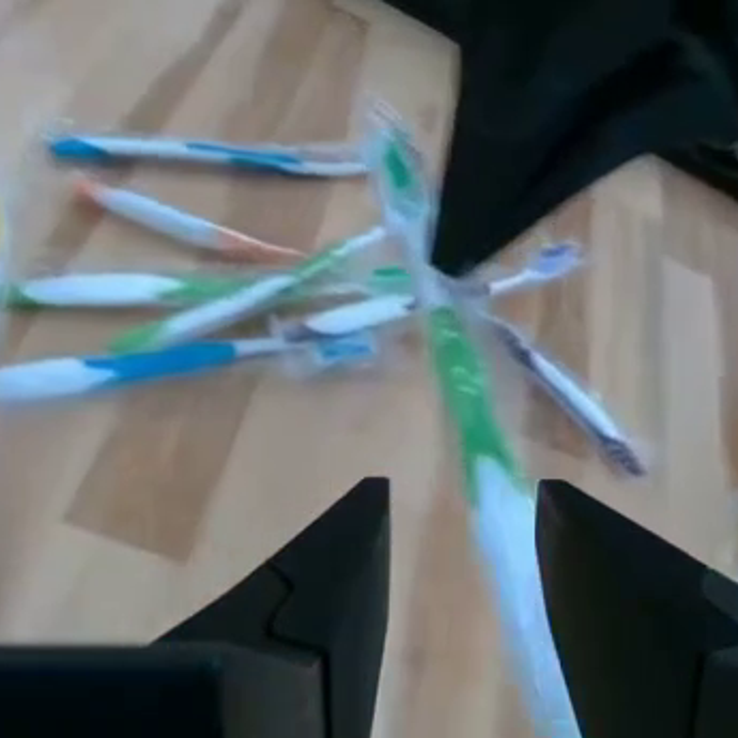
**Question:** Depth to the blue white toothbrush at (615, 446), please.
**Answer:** 36.0 centimeters.

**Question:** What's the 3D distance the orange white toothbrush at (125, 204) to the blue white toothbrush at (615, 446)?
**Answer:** 26.4 centimeters.

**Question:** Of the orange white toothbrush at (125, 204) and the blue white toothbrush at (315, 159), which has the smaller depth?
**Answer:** The orange white toothbrush.

